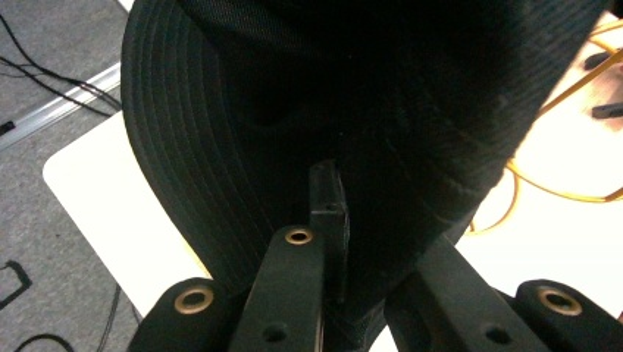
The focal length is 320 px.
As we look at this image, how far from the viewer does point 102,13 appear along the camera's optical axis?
3.930 ft

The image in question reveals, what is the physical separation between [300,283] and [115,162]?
1.373 feet

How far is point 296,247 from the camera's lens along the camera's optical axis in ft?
0.241

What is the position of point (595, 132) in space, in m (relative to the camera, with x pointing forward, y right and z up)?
(0.442, 0.397, 0.061)

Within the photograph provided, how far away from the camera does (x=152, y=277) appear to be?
0.357 m

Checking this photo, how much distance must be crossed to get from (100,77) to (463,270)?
1.345 metres

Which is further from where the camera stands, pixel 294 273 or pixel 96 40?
pixel 96 40

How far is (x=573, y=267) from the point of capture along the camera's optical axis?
0.377 metres

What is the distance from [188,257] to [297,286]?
0.344 metres

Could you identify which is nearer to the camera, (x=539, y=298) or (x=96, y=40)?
(x=539, y=298)

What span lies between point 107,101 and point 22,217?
0.435 m

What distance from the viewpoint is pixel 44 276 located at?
0.896m

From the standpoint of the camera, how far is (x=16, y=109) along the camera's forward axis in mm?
1062

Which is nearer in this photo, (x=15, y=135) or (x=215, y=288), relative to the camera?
(x=215, y=288)

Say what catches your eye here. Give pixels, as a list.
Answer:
- hat (351, 103)

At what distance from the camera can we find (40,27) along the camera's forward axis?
46.01 inches

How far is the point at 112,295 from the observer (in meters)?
0.886

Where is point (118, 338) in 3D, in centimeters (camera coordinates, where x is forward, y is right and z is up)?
(85.2, -52.1, -43.7)
